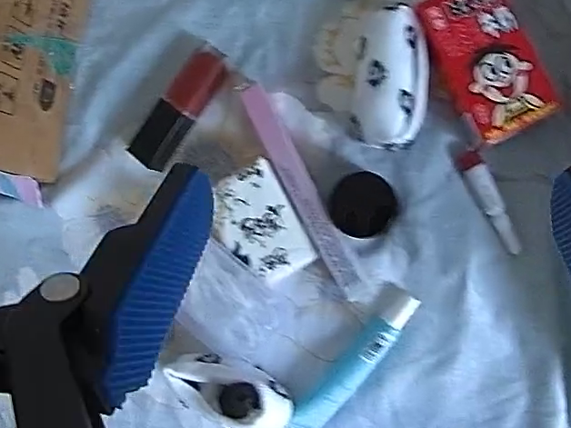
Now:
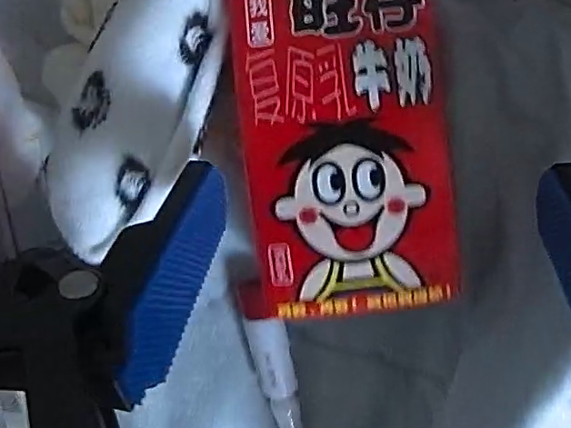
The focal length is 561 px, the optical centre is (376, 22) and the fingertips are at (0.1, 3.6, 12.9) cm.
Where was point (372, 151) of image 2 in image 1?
[502, 53]
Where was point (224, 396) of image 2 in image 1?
[468, 231]
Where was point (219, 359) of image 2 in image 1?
[460, 207]
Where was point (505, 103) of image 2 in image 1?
[549, 31]
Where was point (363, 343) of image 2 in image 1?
[528, 171]
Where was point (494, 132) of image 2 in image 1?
[549, 47]
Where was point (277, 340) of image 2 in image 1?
[486, 176]
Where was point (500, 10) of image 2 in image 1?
out of view
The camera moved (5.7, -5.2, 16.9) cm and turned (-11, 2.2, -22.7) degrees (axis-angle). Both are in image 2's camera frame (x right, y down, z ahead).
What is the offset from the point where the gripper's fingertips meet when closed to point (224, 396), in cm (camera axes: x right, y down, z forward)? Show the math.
In image 1: (468, 231)
Lens distortion: too large to triangulate
Estimated depth ≈ 13.9 cm
Right of the camera ≈ -4.7 cm
Down from the camera ≈ 11.5 cm
From the fingertips = (right, down, depth) - fingertips = (-4.7, 11.5, 13.9) - (0.1, 3.6, 12.9) = (-4.8, 7.9, 1.0) cm
Would closing now pinch that exact spot? no
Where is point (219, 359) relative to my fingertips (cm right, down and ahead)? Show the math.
In image 1: (460, 207)
Lens distortion: too large to triangulate
Estimated depth ≈ 14.0 cm
Right of the camera ≈ -4.7 cm
Down from the camera ≈ 10.0 cm
From the fingertips = (right, down, depth) - fingertips = (-4.7, 10.0, 14.0) - (0.1, 3.6, 12.9) = (-4.8, 6.4, 1.1) cm
Would closing now pinch that exact spot? no
